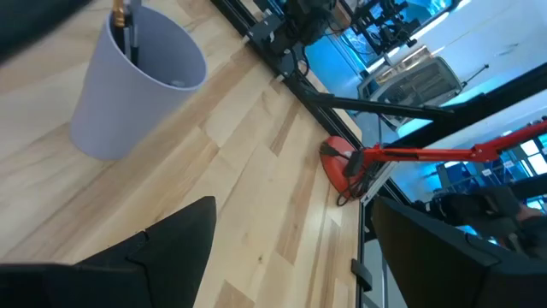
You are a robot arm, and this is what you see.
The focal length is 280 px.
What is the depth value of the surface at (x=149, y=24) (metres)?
0.224
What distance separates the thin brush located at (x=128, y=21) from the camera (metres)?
0.198
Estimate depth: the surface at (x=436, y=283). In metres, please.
0.073
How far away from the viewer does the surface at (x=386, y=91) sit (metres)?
2.496
